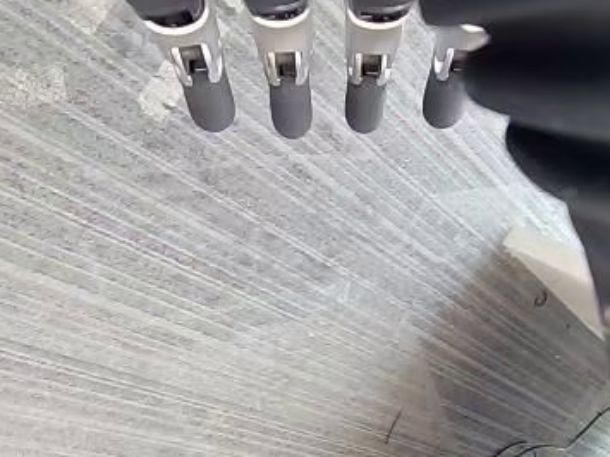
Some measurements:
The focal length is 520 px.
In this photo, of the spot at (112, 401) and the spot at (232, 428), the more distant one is the spot at (232, 428).
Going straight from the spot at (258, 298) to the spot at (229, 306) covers 49mm.
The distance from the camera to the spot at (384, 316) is 1047mm.
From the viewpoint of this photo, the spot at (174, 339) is 838mm away.
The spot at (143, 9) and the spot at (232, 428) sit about 939mm from each other.
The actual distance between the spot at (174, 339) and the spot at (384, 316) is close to 412mm.
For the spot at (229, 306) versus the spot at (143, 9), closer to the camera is the spot at (143, 9).
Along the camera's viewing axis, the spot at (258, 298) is 879mm out.
